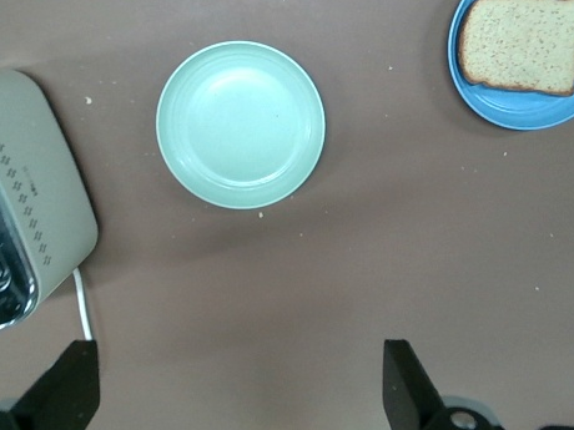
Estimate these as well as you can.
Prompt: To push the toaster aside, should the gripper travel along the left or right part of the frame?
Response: left

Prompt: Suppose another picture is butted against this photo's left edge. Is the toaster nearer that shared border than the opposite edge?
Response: yes

